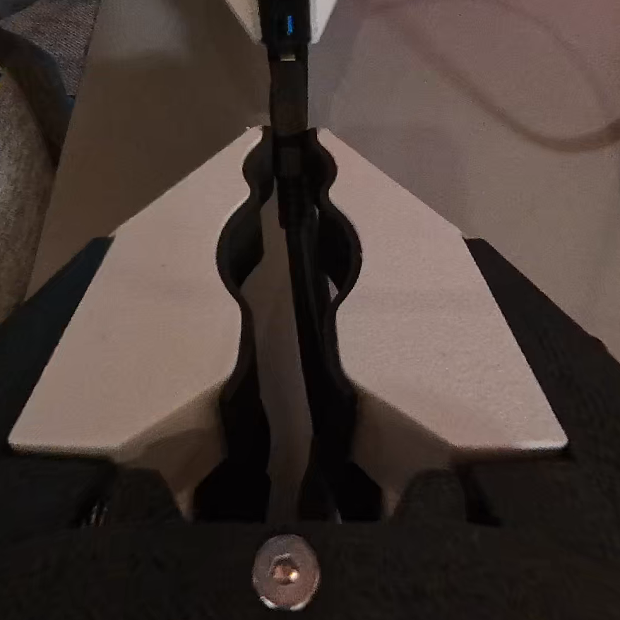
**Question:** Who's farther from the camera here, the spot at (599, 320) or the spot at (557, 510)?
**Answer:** the spot at (599, 320)

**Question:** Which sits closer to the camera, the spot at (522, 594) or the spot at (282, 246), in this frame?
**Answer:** the spot at (522, 594)

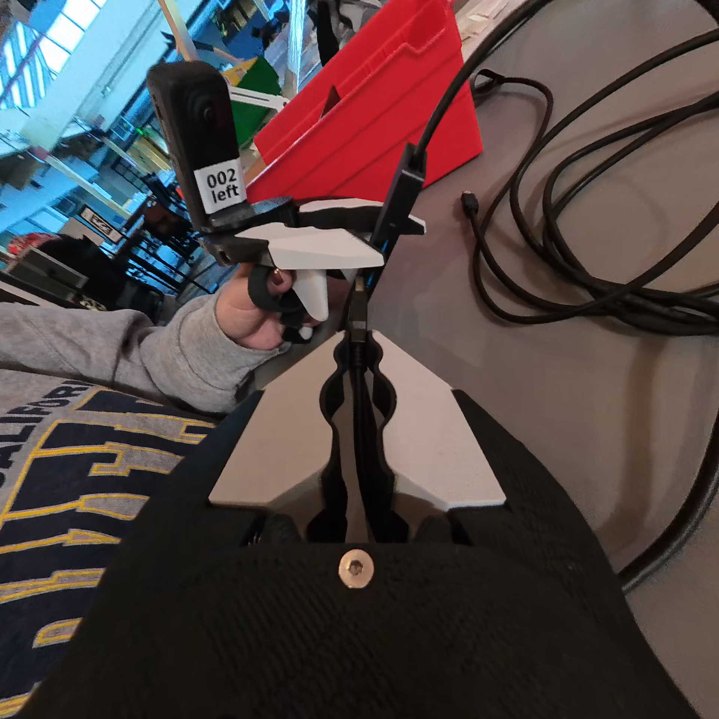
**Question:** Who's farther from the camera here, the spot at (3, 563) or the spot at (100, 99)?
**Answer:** the spot at (100, 99)

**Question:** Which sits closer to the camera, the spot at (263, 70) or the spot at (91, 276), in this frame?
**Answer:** the spot at (263, 70)

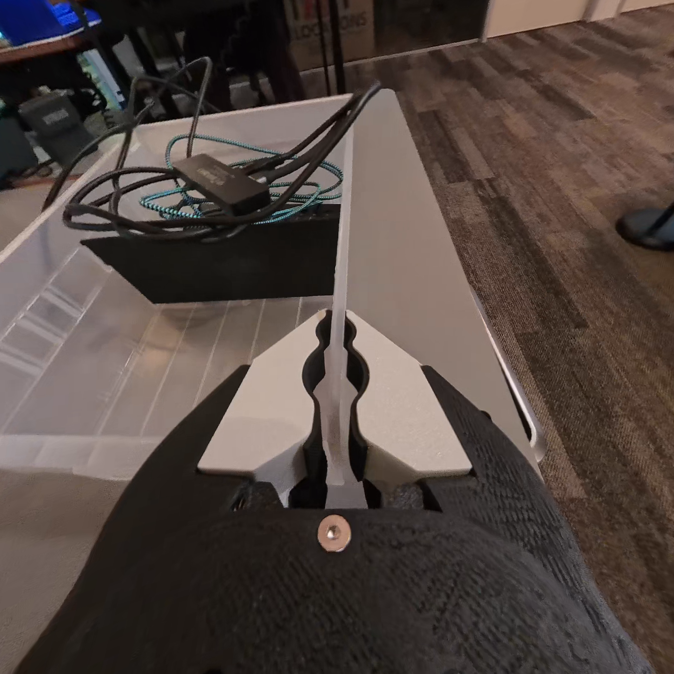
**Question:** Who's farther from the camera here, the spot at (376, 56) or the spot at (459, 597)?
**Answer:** the spot at (376, 56)

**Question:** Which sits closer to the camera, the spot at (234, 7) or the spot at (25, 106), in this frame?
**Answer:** the spot at (25, 106)

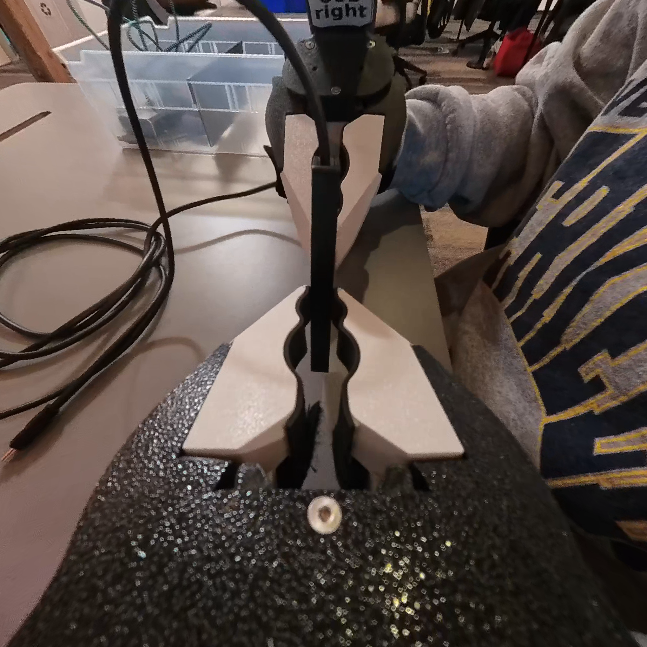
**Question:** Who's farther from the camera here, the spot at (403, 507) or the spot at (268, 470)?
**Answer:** the spot at (268, 470)

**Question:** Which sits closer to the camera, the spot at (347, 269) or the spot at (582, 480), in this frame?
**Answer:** the spot at (582, 480)

